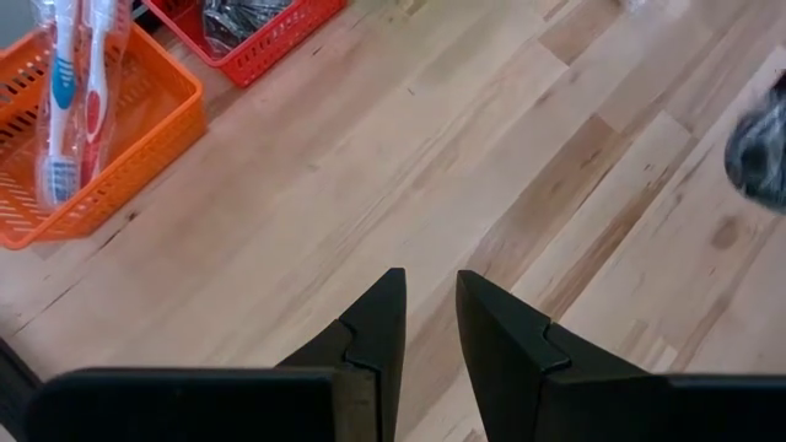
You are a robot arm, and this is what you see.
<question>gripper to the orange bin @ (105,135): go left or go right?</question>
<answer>left</answer>
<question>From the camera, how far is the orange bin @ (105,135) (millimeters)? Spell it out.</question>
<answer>two hundred seventy-seven millimetres</answer>
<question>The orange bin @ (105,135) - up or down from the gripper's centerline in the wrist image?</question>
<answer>up</answer>
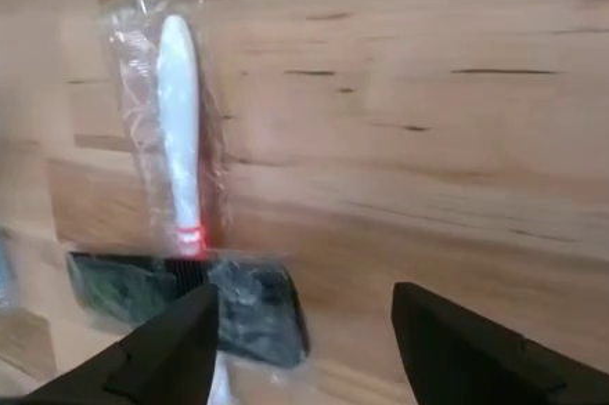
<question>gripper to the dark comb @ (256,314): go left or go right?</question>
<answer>left</answer>
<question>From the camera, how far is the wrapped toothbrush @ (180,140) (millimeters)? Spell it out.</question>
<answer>one hundred thirty-two millimetres</answer>
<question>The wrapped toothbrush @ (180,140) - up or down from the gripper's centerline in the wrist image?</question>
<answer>up</answer>
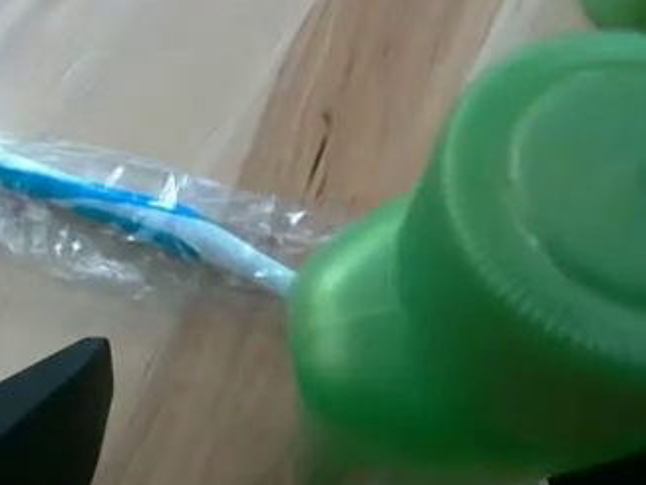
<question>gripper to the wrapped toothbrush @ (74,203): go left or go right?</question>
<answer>left</answer>
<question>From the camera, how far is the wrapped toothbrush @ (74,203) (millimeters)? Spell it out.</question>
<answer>one hundred forty-one millimetres</answer>
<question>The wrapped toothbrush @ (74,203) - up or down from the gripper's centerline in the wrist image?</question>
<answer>up</answer>
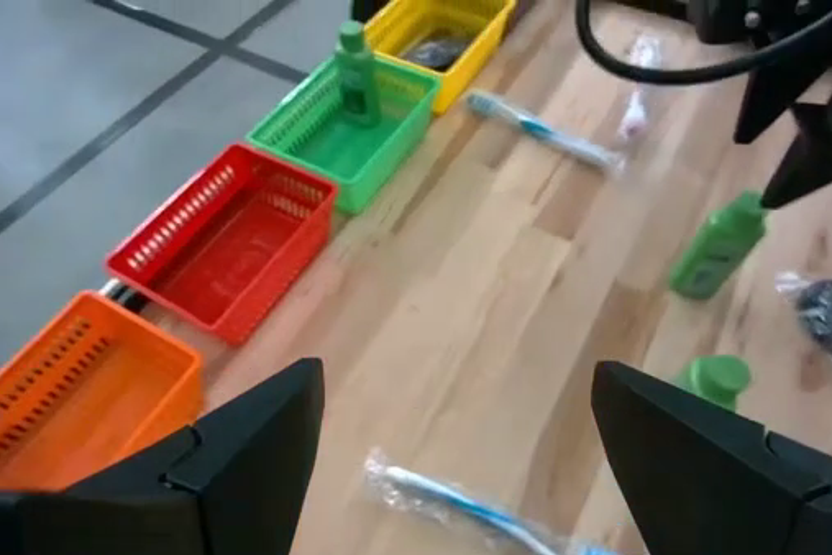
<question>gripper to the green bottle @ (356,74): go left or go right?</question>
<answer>left</answer>
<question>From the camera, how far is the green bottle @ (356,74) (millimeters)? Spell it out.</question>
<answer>four hundred eighty-nine millimetres</answer>
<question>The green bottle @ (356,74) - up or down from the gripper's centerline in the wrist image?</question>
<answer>up</answer>
